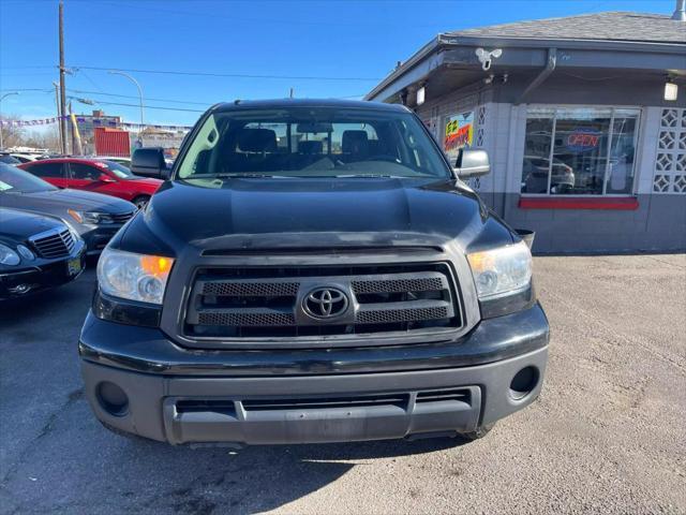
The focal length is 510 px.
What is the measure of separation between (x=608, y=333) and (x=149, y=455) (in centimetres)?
401

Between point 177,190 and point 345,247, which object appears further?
point 177,190

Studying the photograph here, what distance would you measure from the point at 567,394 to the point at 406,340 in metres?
2.05

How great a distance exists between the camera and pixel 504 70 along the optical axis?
25.3ft

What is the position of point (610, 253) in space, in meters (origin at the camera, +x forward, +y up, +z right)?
(8.50, 0.06, 4.43)

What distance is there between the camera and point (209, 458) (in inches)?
107

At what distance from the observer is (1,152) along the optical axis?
2431cm

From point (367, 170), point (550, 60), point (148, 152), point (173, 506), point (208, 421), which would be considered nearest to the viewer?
point (208, 421)

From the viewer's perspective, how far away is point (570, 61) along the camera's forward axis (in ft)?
23.9

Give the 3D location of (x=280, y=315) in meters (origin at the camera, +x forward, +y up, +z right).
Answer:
(1.98, -0.23, -0.24)

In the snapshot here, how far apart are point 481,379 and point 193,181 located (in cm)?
192

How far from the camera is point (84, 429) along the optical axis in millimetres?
2994

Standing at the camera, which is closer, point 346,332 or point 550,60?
point 346,332

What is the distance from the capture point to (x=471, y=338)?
6.73ft

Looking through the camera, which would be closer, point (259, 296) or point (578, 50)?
point (259, 296)

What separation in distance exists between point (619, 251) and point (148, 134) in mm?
45039

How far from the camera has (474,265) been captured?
7.02 feet

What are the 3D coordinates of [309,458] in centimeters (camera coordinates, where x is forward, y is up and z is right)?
(271, -106, -18)

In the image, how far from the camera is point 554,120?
28.1 feet

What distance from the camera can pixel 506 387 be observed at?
2086mm

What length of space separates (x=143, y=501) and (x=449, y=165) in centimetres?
254

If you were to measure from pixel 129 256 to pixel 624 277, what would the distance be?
6660 mm

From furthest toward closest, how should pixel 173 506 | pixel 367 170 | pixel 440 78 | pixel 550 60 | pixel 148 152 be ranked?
pixel 440 78 > pixel 550 60 > pixel 148 152 > pixel 367 170 > pixel 173 506
